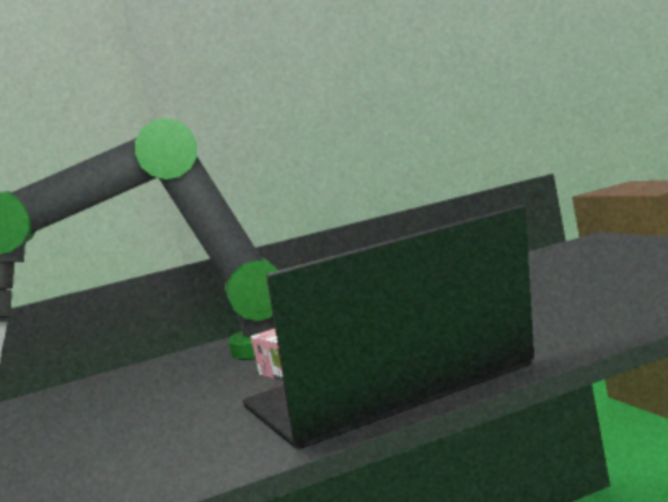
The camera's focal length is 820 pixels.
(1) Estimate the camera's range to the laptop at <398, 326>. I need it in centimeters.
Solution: 102.8
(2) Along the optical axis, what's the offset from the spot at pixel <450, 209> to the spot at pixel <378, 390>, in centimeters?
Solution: -102.8
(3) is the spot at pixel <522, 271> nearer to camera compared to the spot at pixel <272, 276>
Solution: No
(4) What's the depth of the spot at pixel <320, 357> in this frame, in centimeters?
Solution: 99.3
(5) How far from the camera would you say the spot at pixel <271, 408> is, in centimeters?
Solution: 116.1
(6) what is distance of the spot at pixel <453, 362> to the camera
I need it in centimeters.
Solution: 107.9
